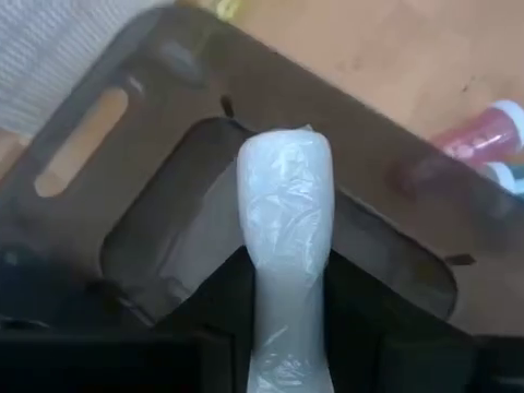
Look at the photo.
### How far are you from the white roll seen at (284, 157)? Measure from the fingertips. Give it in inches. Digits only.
1.4

